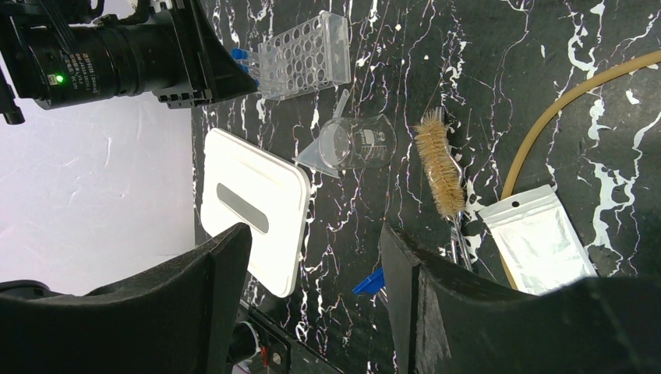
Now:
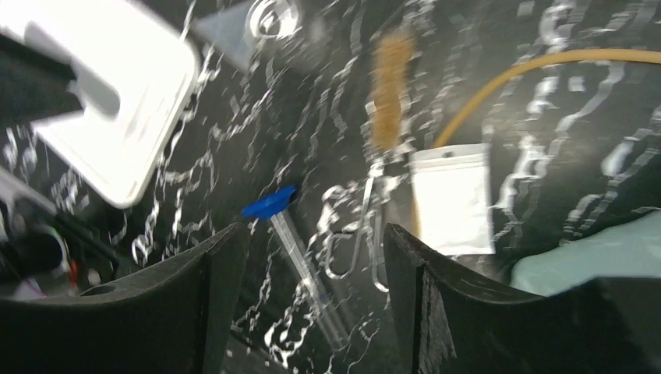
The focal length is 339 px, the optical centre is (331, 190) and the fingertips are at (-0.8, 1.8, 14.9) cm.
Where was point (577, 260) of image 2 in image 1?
out of view
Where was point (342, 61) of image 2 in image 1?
[403, 149]
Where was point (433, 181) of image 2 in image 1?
[512, 232]
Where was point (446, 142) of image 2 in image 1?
[511, 192]
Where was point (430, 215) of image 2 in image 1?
[522, 266]
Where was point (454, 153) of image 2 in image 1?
[520, 201]
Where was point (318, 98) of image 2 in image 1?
[393, 183]
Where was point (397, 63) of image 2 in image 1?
[438, 140]
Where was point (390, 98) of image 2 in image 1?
[440, 171]
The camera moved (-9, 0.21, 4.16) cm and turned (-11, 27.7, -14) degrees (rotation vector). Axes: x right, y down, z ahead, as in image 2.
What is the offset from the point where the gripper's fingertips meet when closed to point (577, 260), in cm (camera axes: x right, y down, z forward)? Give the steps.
Same point in image 1: out of view, so can't triangulate
Estimated depth: about 24.3 cm
Right of the camera: about 17.9 cm
Down from the camera: about 5.1 cm
Offset = (right, down, depth) - fingertips = (17.9, 5.1, 24.3) - (-0.8, 1.8, 14.9) = (18.7, 3.3, 9.4) cm
Between the fingers? no
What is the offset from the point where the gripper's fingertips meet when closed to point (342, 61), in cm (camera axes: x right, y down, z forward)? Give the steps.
Same point in image 1: (403, 149)
Lens distortion: small
Corrected for the turn = (403, 149) rotated by (11, -27.7, 14) degrees = (253, 78)
Shift in x = 253 - 342 = -89 px
Pixels from centre = 253 - 331 = -78 px
Depth = (focal length * move right - pixels from centre * move ahead) / shift = (339 * (-9) - (-78) * 4.16) / (-89) = (-3051 - (-324.48)) / (-89) = -2726.52 / (-89) = 30.6 cm
Right of the camera = (x - centre x) * depth / focal length = (342 - 331) * 30.6 / 339 = 1.0 cm
Down from the camera = (y - centre y) * depth / focal length = (61 - 190) * 30.6 / 339 = -11.6 cm
Offset = (right, down, depth) - fingertips = (1.0, -11.6, 30.6) - (-0.8, 1.8, 14.9) = (1.8, -13.4, 15.7) cm
Between the fingers? no
